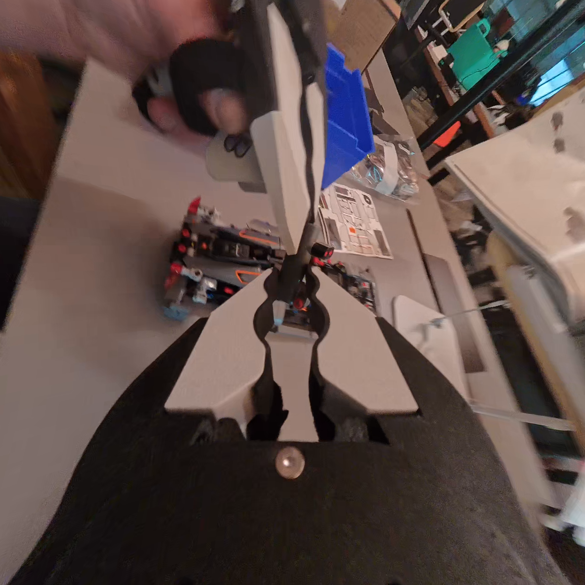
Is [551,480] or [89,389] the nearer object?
[89,389]

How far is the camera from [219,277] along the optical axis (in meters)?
0.22

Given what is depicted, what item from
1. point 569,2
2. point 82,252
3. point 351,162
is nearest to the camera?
point 82,252

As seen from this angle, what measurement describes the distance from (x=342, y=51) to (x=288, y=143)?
29.05 inches

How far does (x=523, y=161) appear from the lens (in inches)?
11.88

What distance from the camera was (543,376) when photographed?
93.1 cm

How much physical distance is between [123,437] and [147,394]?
1.1 centimetres

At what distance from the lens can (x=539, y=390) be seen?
3.072 feet

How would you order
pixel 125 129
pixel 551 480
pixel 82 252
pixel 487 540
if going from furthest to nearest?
1. pixel 551 480
2. pixel 125 129
3. pixel 82 252
4. pixel 487 540

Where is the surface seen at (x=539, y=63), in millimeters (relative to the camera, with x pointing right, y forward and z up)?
(4044, 4024, 3749)

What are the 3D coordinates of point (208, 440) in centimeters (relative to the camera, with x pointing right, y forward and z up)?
(-2.1, 6.2, -3.7)

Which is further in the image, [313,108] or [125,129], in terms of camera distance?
[125,129]

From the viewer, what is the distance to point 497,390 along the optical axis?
49.3cm

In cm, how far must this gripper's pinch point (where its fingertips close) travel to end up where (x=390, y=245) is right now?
39.0

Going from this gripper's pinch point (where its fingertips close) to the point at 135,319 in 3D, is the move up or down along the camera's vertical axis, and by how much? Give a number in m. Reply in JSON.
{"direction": "down", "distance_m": 0.039}

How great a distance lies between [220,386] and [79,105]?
1.170 feet

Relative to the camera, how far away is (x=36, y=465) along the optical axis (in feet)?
0.53

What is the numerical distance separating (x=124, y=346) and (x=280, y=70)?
0.22m

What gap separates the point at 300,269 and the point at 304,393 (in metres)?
0.19

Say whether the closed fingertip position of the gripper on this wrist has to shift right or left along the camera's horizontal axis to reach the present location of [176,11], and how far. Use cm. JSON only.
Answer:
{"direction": "left", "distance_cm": 5.4}

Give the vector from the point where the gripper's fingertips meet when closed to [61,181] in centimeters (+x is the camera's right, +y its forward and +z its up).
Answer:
(-21.3, 7.3, 8.8)

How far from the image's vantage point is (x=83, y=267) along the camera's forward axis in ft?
0.69

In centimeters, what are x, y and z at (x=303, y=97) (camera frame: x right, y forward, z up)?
(0.6, 13.5, 10.8)

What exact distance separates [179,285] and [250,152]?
0.441ft

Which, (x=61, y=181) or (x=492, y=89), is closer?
(x=61, y=181)

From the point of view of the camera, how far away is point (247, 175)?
0.13 metres

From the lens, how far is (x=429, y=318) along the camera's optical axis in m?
0.46
